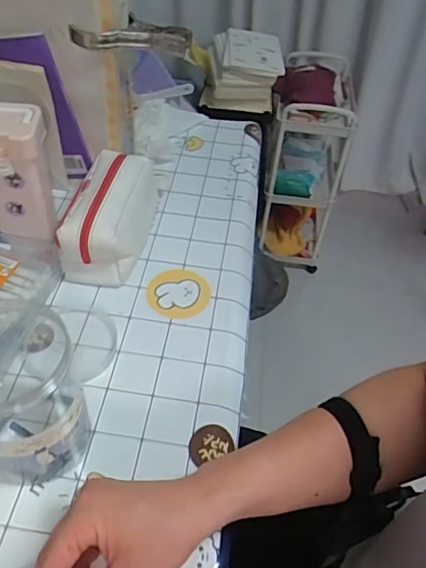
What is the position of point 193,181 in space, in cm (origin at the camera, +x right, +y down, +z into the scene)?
(-3.2, -16.5, 81.1)

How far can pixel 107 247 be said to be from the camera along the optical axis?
58.9 cm

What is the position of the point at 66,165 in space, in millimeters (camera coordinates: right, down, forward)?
(-215, -173, 733)

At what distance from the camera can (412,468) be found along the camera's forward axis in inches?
17.54

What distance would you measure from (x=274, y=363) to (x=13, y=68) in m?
1.318

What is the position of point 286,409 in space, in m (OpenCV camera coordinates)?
(0.244, 0.415, 1.673)

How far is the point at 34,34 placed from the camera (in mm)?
597

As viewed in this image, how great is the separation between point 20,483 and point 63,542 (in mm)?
131

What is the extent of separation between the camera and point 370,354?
73.76 inches

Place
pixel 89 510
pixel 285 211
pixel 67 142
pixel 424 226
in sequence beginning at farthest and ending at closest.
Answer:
pixel 424 226
pixel 285 211
pixel 67 142
pixel 89 510

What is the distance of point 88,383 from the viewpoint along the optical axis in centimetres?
54.2

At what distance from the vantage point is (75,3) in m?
0.571

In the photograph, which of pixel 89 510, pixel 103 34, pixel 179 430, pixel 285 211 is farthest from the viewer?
pixel 285 211

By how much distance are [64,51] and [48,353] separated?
14.45 inches

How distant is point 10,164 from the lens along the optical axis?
572mm

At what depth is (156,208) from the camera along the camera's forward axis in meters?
0.747

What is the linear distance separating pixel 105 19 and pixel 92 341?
0.386 metres

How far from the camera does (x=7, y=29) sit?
603mm

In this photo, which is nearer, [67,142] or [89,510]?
[89,510]

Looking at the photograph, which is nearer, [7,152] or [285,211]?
[7,152]

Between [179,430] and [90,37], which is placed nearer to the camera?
[179,430]

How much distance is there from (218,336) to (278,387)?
3.824ft

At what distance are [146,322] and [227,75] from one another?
37.31 inches
